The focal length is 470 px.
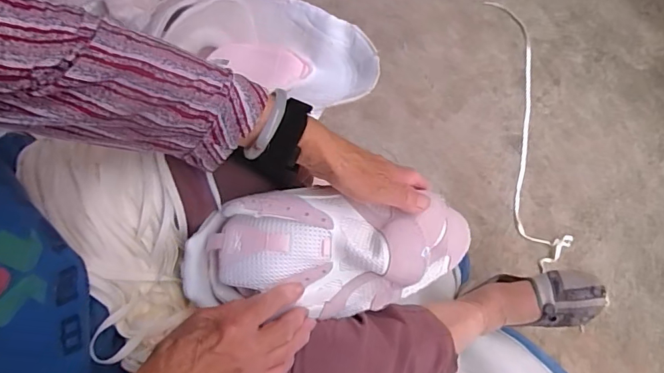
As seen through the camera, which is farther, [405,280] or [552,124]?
[552,124]

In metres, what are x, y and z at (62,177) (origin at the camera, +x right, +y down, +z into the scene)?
(-0.264, -0.009, 0.461)

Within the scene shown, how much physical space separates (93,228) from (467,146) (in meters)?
0.706

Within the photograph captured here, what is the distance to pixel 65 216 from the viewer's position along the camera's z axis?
1.457ft

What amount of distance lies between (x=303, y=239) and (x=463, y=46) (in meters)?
0.756

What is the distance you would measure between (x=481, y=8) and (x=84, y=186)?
930 millimetres

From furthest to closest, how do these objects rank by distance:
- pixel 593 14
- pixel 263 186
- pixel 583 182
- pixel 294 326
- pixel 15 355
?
pixel 593 14 > pixel 583 182 > pixel 263 186 > pixel 294 326 > pixel 15 355

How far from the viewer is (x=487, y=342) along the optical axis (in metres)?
0.798

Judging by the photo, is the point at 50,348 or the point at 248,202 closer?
the point at 50,348

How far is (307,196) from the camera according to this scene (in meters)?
0.460

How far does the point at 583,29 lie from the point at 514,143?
32.5 centimetres

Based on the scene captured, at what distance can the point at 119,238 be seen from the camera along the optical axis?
0.460 m

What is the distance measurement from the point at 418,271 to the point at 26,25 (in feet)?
1.167

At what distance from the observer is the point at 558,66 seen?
1.015 meters

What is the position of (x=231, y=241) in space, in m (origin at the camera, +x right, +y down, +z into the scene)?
(-0.096, 0.052, 0.448)

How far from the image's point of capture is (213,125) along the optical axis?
15.03 inches

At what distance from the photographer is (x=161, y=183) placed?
0.471 m

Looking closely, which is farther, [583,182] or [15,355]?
[583,182]

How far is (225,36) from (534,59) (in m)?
0.751

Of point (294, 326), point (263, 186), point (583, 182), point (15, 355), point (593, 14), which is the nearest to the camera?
point (15, 355)

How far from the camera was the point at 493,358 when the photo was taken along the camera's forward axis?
786mm

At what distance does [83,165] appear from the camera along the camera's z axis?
1.527 feet

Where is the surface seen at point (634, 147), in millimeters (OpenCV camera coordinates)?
(618, -80, 962)
